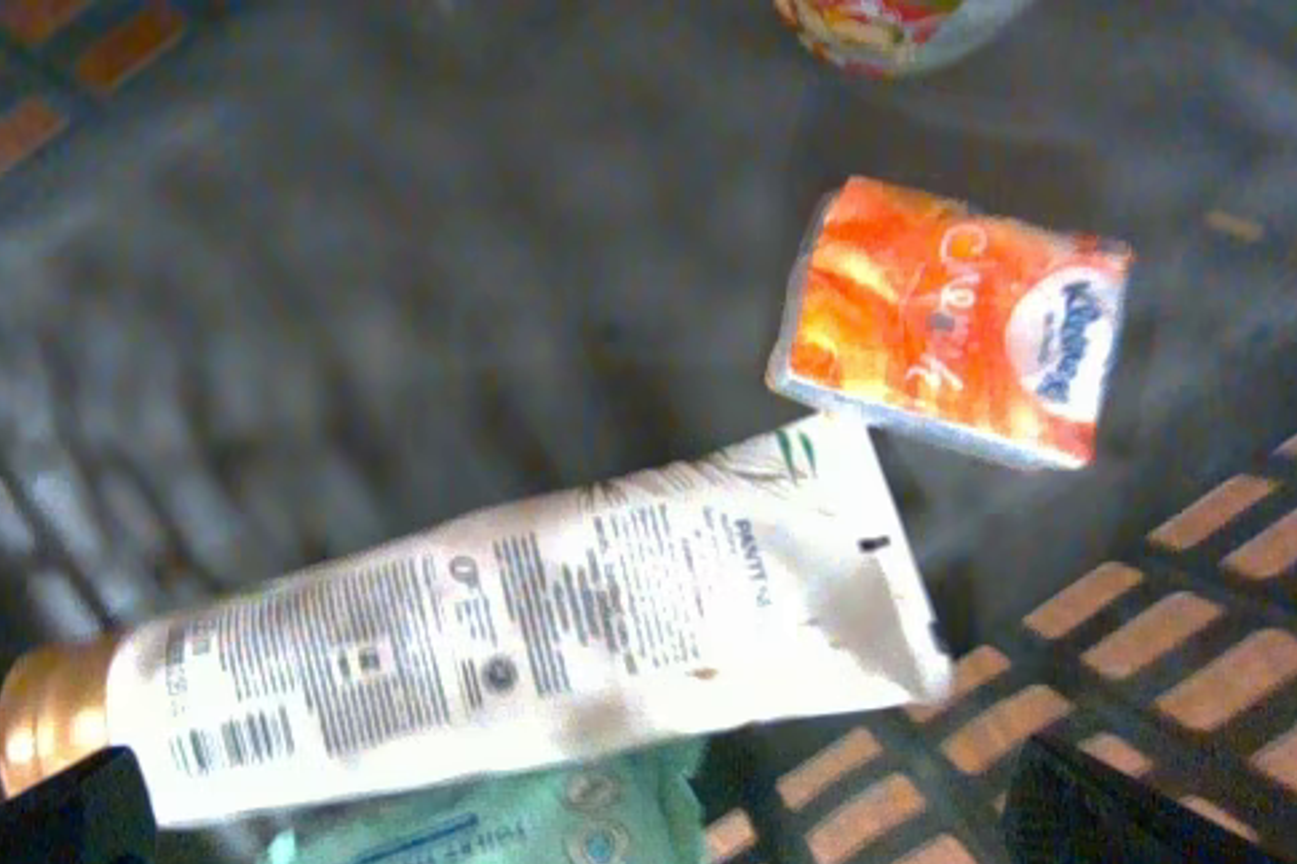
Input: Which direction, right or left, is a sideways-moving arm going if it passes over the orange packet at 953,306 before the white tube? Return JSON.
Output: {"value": "left"}
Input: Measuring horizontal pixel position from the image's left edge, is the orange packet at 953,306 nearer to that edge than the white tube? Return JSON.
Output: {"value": "no"}
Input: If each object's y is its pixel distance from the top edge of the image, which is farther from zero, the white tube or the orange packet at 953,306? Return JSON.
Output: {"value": "the white tube"}
